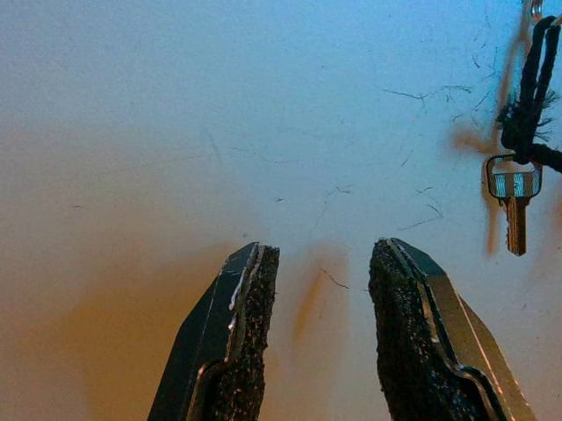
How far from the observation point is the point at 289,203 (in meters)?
0.127

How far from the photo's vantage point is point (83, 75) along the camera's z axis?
10.4 cm

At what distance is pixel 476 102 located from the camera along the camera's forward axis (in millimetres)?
128

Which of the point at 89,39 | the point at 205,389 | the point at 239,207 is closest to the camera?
the point at 205,389

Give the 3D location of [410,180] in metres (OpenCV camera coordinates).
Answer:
(0.047, -0.011, 0.134)

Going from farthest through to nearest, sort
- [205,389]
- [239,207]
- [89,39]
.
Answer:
[239,207], [89,39], [205,389]

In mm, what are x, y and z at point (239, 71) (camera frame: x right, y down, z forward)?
(-14, -43, 110)

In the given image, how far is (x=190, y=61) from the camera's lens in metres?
0.107

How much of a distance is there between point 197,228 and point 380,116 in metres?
0.075

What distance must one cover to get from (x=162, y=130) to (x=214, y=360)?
0.075 metres

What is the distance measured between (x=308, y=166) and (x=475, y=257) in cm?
8.5

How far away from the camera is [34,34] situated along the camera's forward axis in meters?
0.098

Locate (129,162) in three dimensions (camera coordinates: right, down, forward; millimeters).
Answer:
(-49, -15, 113)

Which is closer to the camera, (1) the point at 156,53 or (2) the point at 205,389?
(2) the point at 205,389

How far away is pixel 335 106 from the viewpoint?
0.394ft

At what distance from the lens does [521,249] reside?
0.144m

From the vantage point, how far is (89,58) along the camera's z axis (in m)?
0.102

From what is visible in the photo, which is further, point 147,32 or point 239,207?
point 239,207

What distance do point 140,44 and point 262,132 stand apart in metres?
0.044

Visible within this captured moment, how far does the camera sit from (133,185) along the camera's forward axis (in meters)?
0.116

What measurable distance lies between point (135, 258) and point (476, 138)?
13.1 cm

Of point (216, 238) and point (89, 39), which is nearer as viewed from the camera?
point (89, 39)

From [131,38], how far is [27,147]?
0.150 feet
